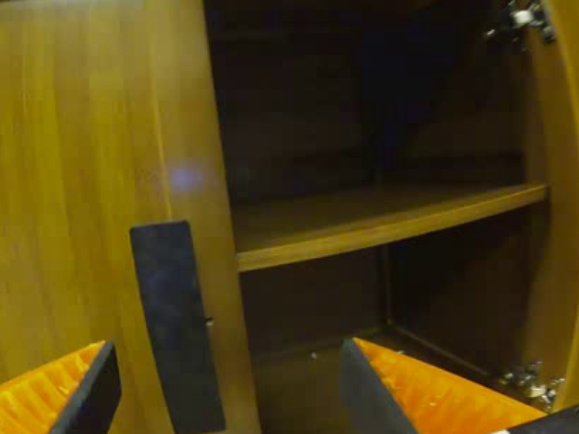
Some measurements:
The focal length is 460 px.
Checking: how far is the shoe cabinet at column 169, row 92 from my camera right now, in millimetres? About 235 millimetres
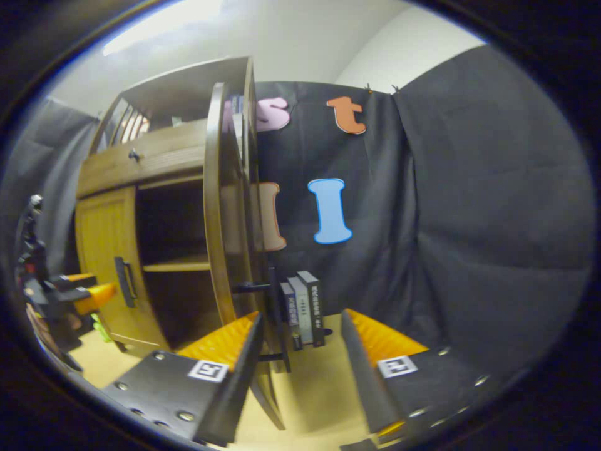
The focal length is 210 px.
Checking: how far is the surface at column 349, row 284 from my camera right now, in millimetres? About 662 millimetres
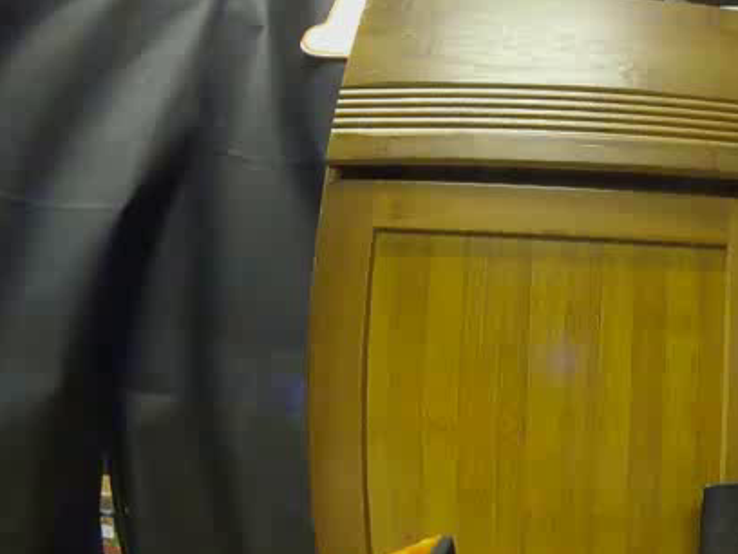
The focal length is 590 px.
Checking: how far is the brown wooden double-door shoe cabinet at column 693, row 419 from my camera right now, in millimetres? About 283 millimetres
